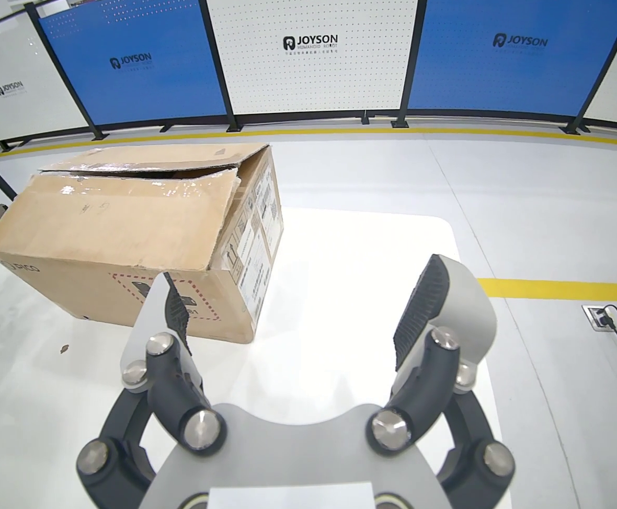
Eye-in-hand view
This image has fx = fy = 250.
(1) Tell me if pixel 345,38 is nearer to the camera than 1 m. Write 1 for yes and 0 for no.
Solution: 0
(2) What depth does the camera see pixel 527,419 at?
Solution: 0.75 m
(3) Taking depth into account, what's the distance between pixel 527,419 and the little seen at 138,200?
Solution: 1.15 m
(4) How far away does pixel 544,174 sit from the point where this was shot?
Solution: 1.60 m
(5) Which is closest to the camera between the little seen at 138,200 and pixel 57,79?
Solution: The little seen at 138,200
